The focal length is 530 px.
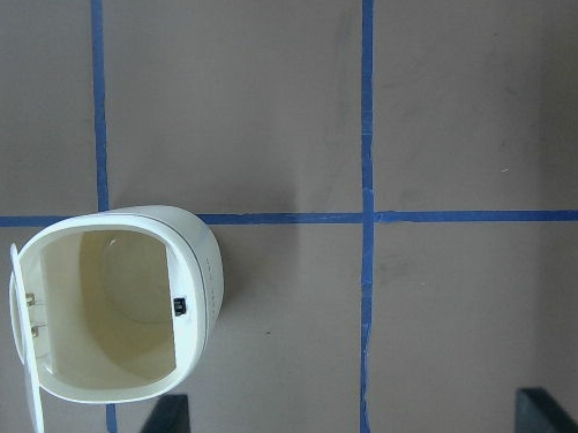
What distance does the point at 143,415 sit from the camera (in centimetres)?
52.3

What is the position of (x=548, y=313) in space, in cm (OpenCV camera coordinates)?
(24.3, 9.1, 49.0)

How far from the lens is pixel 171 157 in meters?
0.487

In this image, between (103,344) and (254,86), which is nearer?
(103,344)

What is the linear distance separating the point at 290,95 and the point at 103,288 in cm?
24.5

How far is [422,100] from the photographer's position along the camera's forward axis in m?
0.471

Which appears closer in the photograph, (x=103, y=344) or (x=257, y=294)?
(x=103, y=344)

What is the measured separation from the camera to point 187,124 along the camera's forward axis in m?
0.483

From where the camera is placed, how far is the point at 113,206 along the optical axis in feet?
1.624

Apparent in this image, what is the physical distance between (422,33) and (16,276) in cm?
37.3

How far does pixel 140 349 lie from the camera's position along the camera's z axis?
18.14 inches

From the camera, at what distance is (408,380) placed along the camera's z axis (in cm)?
50.4

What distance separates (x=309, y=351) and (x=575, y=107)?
1.082 feet

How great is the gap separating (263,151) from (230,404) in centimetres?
24.3

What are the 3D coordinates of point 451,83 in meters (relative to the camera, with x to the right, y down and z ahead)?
(0.145, -0.119, 0.468)

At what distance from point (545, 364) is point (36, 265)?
44.5cm

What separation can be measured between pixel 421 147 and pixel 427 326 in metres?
0.167

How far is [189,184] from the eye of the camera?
1.606 feet

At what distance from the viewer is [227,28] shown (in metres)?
0.470

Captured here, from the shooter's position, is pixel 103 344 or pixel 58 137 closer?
pixel 103 344

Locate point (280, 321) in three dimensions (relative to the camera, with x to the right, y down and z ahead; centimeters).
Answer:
(-0.7, 9.9, 50.3)
